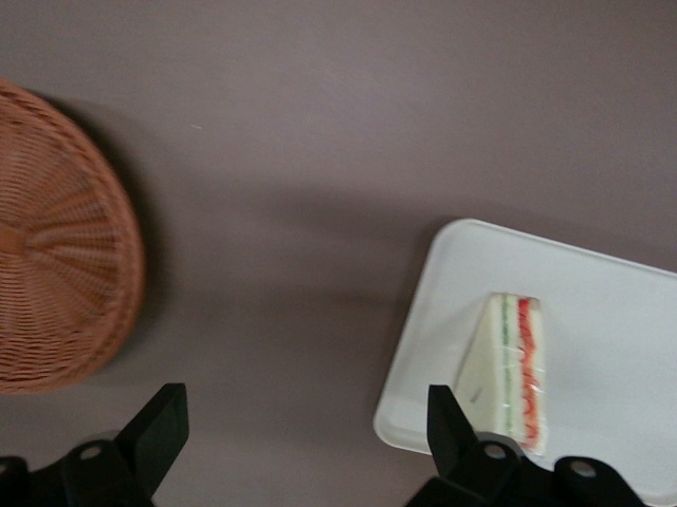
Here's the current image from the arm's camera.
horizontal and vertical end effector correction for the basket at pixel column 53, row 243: left by 26.4 centimetres, up by 2.8 centimetres
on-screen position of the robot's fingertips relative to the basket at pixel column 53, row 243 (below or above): below
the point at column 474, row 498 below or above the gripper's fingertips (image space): below
